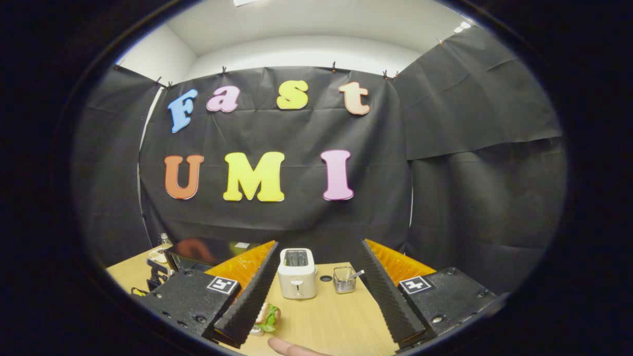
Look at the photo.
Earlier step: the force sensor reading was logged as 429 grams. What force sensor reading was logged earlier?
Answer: 429 grams
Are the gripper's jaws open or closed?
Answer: They are open.
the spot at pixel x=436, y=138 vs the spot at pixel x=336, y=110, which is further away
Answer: the spot at pixel x=336, y=110
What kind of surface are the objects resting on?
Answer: They are on a light wood-coloured table.
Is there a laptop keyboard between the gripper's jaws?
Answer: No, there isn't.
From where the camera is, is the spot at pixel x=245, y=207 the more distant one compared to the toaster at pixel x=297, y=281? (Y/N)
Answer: Y
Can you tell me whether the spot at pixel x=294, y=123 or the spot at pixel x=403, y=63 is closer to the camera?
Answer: the spot at pixel x=294, y=123
